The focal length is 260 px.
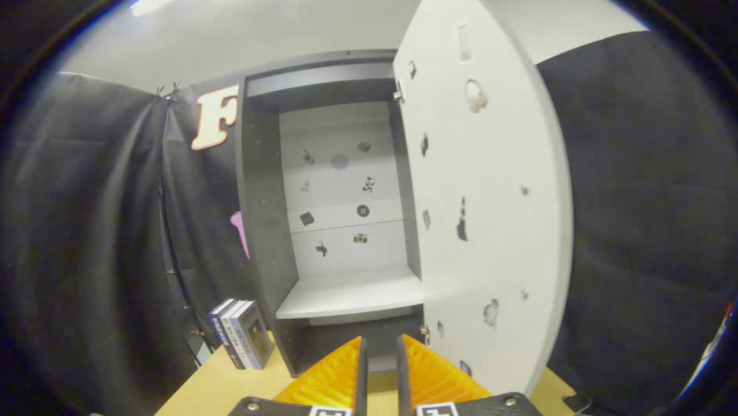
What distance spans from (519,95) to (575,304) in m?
0.965

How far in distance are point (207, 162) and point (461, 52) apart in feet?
2.972

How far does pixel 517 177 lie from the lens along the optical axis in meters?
0.167

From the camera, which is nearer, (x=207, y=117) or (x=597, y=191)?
(x=597, y=191)

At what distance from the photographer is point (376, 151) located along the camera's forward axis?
0.784 metres

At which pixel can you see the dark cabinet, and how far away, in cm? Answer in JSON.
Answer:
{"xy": [262, 213], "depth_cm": 53.7}

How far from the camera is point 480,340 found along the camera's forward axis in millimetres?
234

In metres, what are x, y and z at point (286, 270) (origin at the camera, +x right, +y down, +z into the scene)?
(-0.219, 0.183, 0.628)

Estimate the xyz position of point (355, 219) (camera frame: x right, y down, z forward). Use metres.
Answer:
(-0.040, 0.038, 0.768)

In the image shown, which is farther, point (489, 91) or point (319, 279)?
point (319, 279)

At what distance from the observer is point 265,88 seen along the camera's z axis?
47.6cm

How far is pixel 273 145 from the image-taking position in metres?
0.676

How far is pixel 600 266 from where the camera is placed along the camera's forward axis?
1.898 ft

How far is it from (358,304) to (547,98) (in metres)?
0.517

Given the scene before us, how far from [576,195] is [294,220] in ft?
3.189

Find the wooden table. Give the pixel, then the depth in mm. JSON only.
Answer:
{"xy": [212, 396], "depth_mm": 429}

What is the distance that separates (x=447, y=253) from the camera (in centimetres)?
33.7

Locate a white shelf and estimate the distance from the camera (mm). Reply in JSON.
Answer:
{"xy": [352, 296], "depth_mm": 550}

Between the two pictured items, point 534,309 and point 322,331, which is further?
point 322,331

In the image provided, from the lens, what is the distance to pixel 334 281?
68.2 centimetres
